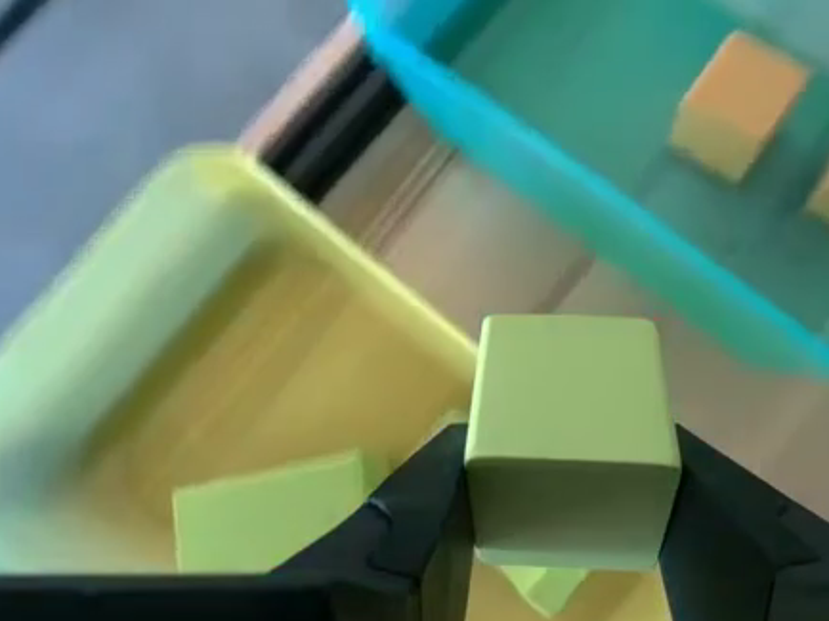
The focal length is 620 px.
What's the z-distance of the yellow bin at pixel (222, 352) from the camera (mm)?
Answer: 222
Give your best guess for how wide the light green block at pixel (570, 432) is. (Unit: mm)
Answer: 29
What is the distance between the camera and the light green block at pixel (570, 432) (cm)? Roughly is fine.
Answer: 9
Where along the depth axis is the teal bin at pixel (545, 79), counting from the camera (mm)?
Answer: 232
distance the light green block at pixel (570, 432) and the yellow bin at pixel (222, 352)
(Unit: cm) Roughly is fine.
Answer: 18
